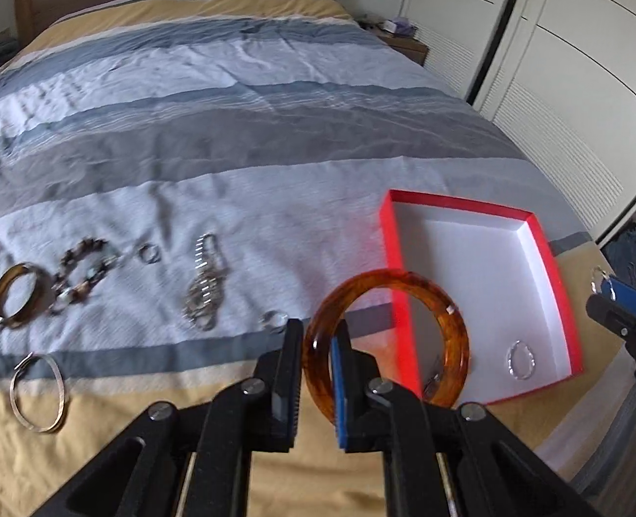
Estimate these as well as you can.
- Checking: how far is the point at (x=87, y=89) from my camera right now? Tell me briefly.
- 42.6 cm or so.
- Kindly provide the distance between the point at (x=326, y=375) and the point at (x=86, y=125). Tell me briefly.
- approx 51.6 cm
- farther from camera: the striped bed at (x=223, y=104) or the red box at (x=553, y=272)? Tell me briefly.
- The striped bed is further.
